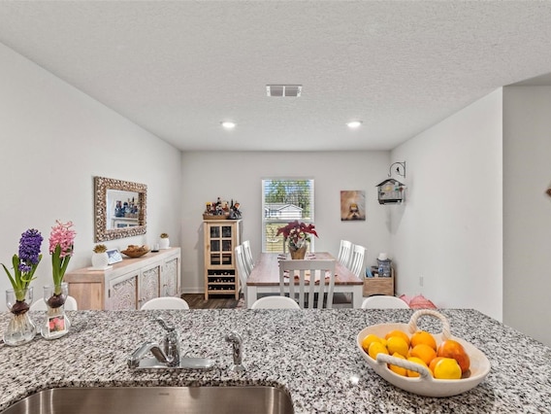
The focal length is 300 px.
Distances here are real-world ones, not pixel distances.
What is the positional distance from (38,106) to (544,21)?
10.6 ft

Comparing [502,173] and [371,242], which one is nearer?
[502,173]

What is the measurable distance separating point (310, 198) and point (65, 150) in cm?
363

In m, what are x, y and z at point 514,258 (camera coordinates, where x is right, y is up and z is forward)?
(1.98, -0.42, 2.41)

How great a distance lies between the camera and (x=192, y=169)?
5.22m

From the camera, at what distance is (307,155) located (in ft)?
17.1

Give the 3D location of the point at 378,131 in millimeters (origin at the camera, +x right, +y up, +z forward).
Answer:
(1362, 989, 3878)

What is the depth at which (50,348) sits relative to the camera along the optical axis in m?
1.18

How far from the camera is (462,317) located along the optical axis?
1.45 metres

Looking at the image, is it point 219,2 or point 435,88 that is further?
point 435,88

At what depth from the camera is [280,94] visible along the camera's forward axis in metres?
2.56

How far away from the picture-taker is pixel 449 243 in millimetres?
3228

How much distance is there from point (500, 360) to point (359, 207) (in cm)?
425

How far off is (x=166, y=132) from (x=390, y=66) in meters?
2.94

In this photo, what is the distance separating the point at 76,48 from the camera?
1918 mm

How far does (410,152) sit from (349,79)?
2454mm

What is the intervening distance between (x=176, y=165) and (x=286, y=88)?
306cm

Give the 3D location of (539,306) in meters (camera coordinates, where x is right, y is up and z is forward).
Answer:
(2.19, -0.82, 2.40)

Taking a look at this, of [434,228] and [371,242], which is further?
[371,242]

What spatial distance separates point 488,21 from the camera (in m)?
1.56

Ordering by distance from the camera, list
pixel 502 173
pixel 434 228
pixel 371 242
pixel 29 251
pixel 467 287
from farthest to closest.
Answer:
pixel 371 242 > pixel 434 228 > pixel 467 287 > pixel 502 173 > pixel 29 251

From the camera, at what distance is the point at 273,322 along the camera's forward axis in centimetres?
141

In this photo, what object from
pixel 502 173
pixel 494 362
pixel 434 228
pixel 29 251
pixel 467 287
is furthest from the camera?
pixel 434 228
